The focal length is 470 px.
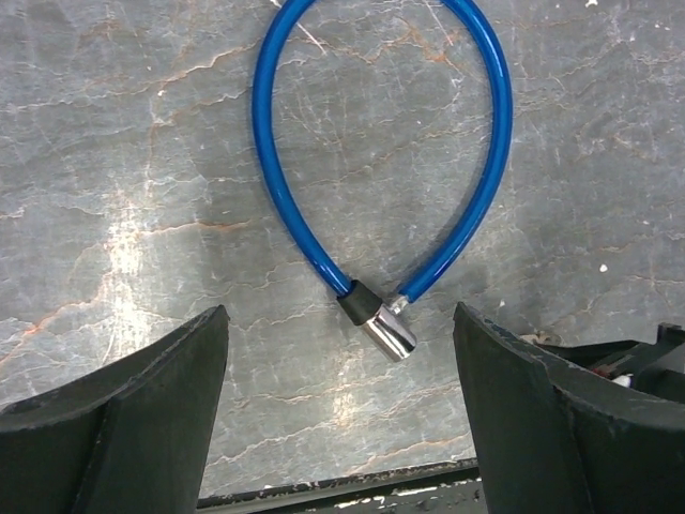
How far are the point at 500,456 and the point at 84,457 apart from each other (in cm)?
8.4

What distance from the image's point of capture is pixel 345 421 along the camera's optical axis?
326 millimetres

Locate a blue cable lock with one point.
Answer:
(501,120)

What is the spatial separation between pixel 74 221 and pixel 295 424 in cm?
18.8

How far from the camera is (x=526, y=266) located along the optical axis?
0.35 metres

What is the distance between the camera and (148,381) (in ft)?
0.29

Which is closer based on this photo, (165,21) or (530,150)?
(165,21)

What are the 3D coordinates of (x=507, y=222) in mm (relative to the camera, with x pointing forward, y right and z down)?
(341, 122, -26)

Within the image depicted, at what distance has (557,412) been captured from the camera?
77 millimetres

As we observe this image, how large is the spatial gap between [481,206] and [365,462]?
0.660ft

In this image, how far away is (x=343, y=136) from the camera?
298mm

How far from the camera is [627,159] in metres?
0.36

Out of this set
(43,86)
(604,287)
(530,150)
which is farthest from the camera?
(604,287)

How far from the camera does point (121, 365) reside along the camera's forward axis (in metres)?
0.10

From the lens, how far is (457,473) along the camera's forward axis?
36.0 cm

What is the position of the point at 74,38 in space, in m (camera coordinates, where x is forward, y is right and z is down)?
(0.250, -0.145, -0.118)

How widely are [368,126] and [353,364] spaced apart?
161mm

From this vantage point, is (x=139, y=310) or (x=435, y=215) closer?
(x=139, y=310)
